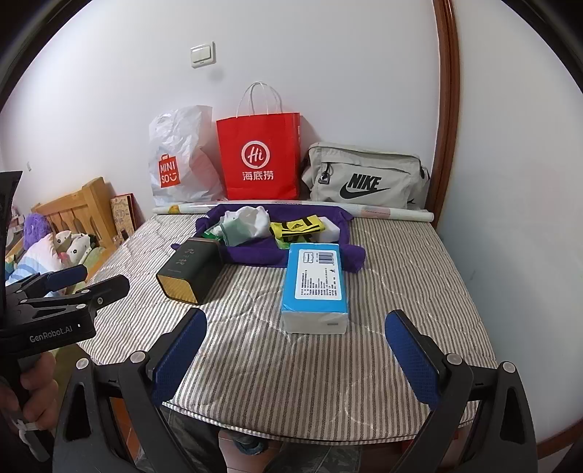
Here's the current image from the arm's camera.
i need the depth for pixel 233,161
(in centimeters)
Answer:
Close to 61.8 centimetres.
what is distance of pixel 307,136 to the camera
(in centimeters)
Answer:
66.2 centimetres, roughly.
How distant is pixel 374,269 from pixel 228,405, in centimeters?
Answer:
About 35.6 centimetres.
